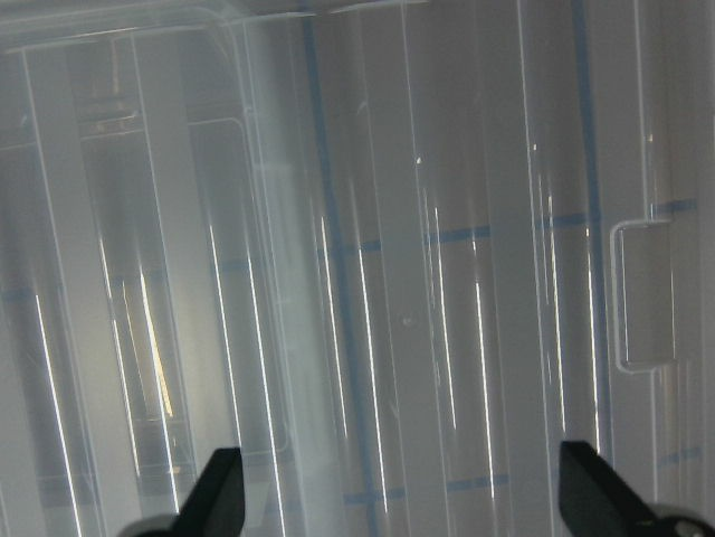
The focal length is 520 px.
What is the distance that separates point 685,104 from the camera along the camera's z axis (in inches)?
18.18

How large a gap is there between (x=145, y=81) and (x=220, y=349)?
0.807 feet

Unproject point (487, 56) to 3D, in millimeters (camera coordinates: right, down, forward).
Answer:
(112, -185, 455)

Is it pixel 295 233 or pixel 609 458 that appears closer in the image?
pixel 295 233

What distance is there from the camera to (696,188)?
1.544ft

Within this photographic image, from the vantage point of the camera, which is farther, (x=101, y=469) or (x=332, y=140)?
(x=101, y=469)

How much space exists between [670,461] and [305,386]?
14.23 inches

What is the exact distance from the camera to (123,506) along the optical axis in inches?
19.56

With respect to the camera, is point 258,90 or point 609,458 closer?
point 258,90

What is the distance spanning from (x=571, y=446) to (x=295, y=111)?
38.5 cm

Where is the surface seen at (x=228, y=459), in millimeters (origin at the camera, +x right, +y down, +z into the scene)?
(-34, 50, 136)

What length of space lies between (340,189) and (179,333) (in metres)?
0.198

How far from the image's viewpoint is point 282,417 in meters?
0.490

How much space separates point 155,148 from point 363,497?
1.236ft

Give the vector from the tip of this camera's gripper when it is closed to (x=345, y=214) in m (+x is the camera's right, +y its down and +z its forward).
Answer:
(-0.024, -0.107, 0.309)

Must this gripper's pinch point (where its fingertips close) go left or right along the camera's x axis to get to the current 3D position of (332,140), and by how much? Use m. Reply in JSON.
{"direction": "left", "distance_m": 0.036}

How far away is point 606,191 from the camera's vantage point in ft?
1.543

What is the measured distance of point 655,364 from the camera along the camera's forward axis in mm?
490

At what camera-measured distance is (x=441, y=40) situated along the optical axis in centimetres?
45.2

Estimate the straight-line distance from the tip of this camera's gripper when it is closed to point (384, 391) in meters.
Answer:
0.334

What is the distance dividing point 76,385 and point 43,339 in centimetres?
5.2

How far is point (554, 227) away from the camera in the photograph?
1.553ft

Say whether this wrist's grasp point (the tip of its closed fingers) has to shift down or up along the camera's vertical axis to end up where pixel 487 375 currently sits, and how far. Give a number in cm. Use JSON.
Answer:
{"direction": "down", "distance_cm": 4.3}

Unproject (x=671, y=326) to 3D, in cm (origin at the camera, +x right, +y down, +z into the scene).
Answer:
(29.2, 5.4, 48.6)

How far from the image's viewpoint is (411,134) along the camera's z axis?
0.462 m
